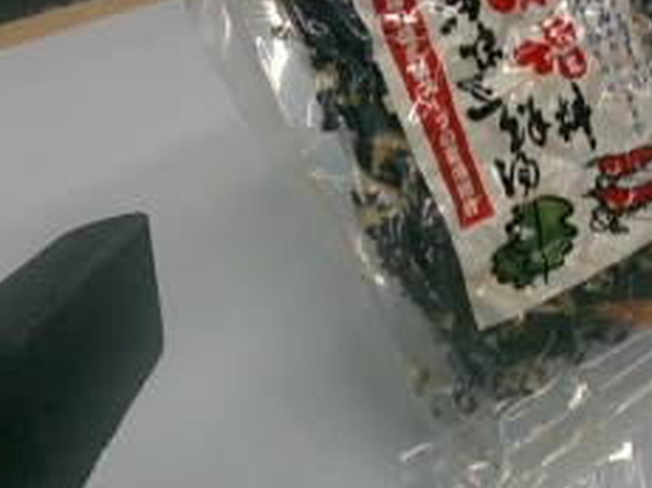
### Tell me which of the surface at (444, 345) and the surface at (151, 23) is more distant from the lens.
surface at (151, 23)

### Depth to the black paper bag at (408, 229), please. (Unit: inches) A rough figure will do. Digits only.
black paper bag not found

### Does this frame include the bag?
yes

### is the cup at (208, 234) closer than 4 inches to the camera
not in view

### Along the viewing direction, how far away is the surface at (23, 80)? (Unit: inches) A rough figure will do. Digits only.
15

